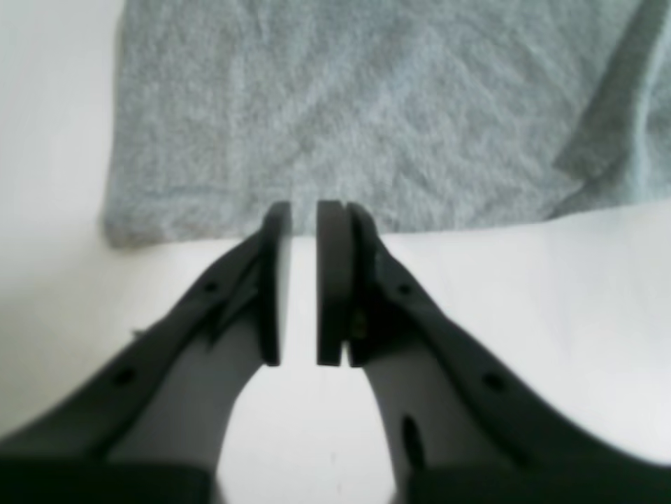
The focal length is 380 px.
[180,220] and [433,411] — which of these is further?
[180,220]

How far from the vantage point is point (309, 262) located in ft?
0.667

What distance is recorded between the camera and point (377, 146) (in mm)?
220

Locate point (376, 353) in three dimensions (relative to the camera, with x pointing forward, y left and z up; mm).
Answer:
(91, -10, -24)

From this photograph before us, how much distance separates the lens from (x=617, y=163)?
0.210 metres

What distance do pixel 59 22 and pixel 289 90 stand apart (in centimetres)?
17.4

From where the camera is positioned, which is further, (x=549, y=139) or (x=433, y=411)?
(x=549, y=139)

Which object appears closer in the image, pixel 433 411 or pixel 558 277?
pixel 433 411

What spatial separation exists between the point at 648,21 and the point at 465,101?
0.397 ft

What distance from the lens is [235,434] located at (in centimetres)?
18.3

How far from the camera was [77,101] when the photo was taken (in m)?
0.232

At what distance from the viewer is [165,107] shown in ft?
0.748

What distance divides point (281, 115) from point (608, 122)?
18.2 centimetres

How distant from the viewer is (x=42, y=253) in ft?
0.676

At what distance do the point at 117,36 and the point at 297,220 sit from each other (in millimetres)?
180

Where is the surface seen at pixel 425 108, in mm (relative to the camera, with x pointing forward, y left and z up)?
(227, -52, 84)

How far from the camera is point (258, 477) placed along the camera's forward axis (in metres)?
0.178

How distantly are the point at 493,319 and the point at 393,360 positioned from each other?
0.131 m

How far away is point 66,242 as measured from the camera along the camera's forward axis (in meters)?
0.207

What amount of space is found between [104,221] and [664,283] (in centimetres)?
29.9

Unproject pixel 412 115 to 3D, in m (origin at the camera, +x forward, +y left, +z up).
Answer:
(0.226, -0.044, 0.080)
